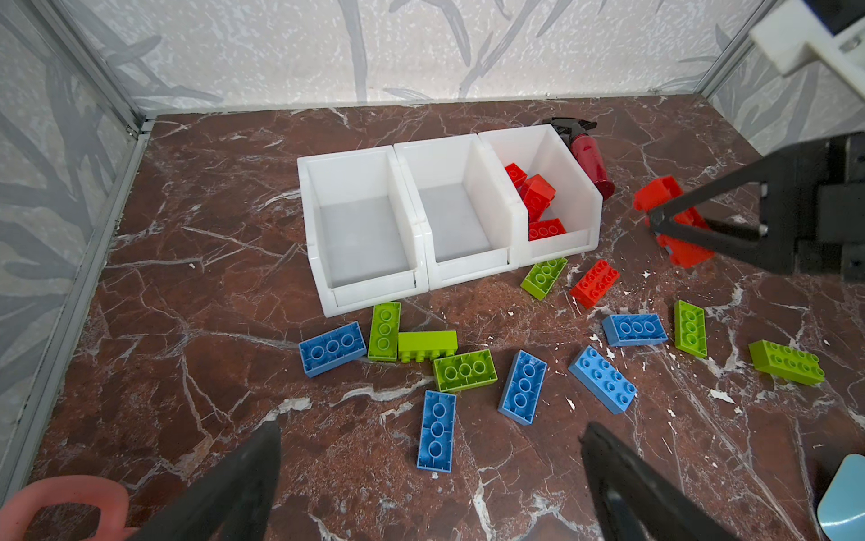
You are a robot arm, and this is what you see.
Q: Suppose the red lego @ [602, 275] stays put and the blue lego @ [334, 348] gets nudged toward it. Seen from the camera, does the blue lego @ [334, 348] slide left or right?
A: right
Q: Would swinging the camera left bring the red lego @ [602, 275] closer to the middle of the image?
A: no
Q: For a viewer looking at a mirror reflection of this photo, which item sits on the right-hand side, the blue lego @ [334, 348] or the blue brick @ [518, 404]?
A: the blue lego
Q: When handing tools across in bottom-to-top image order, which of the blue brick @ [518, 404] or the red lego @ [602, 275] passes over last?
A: the red lego
